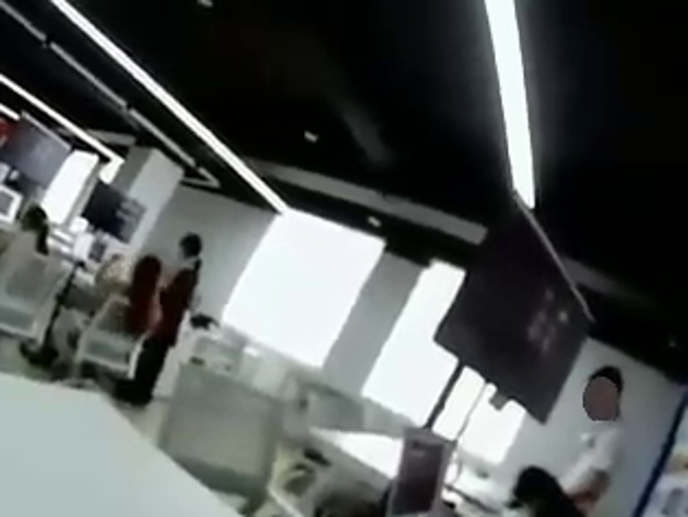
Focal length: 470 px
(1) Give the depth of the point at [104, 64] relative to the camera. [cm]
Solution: 427.4 cm
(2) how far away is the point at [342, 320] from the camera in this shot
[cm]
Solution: 538.3 cm
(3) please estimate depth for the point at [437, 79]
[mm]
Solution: 2840 mm
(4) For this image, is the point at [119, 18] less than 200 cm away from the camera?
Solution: no
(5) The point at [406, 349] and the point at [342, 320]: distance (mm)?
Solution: 833 mm
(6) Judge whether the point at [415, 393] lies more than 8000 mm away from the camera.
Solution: no
